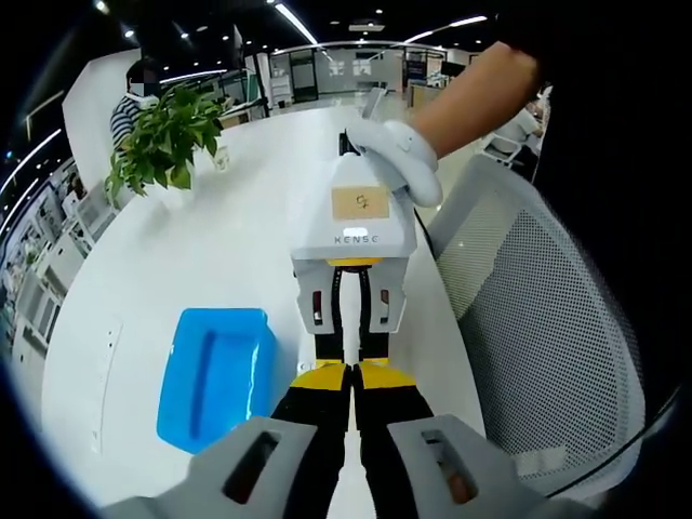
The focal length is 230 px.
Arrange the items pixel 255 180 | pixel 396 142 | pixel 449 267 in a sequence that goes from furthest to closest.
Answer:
pixel 255 180 > pixel 449 267 > pixel 396 142

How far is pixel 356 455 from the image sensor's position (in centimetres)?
16.1

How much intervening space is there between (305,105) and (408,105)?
8.230 feet

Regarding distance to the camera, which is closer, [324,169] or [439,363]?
[324,169]

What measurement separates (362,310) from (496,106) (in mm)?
238

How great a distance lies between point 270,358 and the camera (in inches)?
8.99

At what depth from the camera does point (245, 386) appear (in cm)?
21.1

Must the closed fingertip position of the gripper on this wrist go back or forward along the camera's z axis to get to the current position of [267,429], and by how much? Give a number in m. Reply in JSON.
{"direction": "back", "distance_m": 0.066}

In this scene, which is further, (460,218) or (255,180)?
(255,180)

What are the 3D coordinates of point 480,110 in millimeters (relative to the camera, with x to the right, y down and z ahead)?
(126, -145, 160)

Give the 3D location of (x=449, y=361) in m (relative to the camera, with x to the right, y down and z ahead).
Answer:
(0.112, 0.115, 0.224)

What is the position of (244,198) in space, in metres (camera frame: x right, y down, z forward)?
(-0.257, -0.150, 0.500)

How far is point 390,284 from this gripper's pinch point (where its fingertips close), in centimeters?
7.0

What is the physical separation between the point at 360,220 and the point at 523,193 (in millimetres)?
250

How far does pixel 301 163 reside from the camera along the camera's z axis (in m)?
0.614

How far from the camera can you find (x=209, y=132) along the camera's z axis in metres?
0.436

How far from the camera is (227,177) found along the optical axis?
0.612m

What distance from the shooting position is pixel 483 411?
199 millimetres

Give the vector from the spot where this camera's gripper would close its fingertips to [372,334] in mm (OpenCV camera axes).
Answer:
(13, -2, 52)

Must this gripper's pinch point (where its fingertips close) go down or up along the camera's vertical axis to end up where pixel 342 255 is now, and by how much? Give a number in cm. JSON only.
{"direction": "up", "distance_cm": 6.1}

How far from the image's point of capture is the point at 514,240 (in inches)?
9.20

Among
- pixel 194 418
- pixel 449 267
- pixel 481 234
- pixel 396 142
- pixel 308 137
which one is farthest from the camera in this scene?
pixel 308 137

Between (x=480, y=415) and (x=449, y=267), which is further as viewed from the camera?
(x=449, y=267)

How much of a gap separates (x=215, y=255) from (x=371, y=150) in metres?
0.372

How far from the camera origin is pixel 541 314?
0.176 m

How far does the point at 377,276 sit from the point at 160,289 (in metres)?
0.407

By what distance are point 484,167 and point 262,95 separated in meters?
1.912
